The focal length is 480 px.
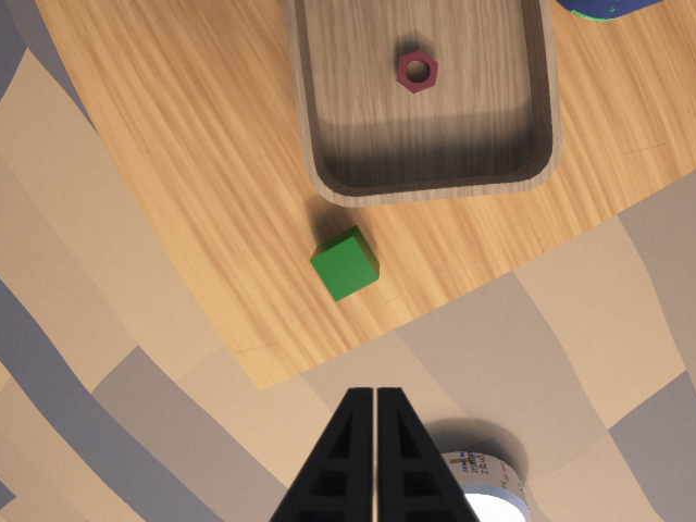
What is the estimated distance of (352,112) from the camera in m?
0.20

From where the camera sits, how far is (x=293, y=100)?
0.20 m

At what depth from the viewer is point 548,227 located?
0.687ft

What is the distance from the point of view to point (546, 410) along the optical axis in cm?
24.0

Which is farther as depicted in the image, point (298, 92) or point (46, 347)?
point (46, 347)

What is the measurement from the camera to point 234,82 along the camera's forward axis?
0.20 meters

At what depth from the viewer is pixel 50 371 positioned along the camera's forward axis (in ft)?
0.86

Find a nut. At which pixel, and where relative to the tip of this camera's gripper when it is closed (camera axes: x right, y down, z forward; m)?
(422,59), offset (0.024, -0.117, 0.079)

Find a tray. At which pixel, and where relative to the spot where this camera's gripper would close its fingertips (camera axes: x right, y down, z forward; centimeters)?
(437,126), offset (3.2, -9.2, 9.5)

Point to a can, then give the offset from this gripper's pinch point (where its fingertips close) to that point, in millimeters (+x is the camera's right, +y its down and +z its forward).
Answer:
(489,486), offset (66, 81, 116)

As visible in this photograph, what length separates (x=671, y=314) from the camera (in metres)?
0.22

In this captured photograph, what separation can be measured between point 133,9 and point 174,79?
4.5 centimetres

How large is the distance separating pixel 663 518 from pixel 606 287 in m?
0.21

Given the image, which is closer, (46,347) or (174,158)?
(174,158)

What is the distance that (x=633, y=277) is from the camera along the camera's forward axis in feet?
0.70

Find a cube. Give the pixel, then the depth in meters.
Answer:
(346, 263), 0.200 meters

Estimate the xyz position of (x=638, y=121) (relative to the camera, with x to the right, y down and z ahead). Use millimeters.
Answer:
(136, -66, 190)

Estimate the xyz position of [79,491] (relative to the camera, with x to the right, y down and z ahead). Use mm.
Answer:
(-203, 171, 294)

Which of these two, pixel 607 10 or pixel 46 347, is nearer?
pixel 607 10

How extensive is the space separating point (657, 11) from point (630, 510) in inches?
12.18

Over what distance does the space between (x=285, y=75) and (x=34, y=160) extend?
0.15 meters
